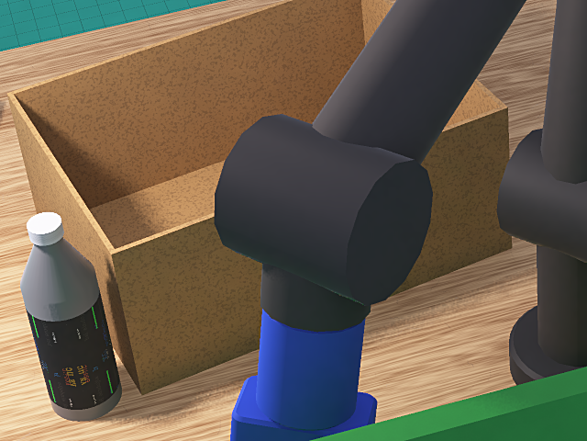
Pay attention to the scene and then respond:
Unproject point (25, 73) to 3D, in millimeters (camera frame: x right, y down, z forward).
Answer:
(-324, -178, 2032)

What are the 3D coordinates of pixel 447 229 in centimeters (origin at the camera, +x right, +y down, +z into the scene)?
(14.8, 0.8, 162.6)

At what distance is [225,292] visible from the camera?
1.544 m

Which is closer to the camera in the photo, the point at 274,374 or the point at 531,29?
the point at 274,374

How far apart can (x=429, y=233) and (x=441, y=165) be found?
0.250 ft

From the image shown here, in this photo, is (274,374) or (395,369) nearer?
(274,374)

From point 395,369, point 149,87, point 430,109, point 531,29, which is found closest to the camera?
point 430,109

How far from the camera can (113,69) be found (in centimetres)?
171.8

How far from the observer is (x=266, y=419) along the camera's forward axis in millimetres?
1126

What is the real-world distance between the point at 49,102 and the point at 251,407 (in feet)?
2.155

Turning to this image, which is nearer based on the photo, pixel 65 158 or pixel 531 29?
pixel 65 158

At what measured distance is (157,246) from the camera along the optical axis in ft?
4.858

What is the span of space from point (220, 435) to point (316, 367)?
1.450 feet

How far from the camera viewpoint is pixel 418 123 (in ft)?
3.527

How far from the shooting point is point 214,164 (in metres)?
1.838

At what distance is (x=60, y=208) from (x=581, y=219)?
524 millimetres

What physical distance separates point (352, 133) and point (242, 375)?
55.9 cm

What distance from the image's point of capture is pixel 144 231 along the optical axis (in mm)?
1758

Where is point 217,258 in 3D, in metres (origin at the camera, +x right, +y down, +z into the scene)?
(-0.068, 0.034, 1.519)

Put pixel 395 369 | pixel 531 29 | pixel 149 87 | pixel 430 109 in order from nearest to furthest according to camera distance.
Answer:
pixel 430 109 → pixel 395 369 → pixel 149 87 → pixel 531 29

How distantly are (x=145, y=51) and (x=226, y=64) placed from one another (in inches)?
3.80

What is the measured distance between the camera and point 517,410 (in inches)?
39.45

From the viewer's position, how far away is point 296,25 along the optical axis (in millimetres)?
1789
